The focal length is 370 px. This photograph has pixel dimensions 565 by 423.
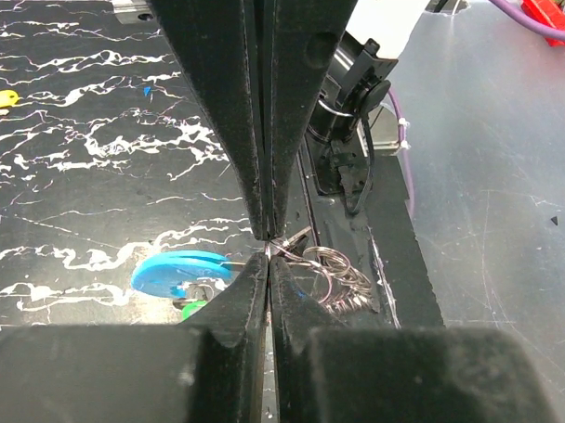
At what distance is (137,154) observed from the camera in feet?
1.400

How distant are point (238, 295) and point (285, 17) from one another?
0.222ft

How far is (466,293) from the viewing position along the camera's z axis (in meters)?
0.415

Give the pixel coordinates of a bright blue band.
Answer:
(182, 272)

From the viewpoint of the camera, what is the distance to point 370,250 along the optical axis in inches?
16.61

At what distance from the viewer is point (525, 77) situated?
591mm

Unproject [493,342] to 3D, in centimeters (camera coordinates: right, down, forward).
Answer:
(1.9, 1.2, 3.3)

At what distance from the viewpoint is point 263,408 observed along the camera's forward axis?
1.102 ft

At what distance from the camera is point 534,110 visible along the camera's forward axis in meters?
0.562

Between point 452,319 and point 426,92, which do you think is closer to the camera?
point 452,319

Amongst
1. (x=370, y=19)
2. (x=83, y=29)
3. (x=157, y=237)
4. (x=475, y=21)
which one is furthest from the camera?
(x=475, y=21)

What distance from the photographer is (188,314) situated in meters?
0.354

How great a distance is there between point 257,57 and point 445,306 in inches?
15.58

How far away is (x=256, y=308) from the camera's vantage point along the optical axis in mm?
89

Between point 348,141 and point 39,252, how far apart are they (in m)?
0.375

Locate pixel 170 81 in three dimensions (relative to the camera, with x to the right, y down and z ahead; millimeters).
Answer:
(-148, -173, 480)

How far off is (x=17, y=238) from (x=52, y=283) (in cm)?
6.4

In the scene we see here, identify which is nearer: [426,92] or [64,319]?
[64,319]
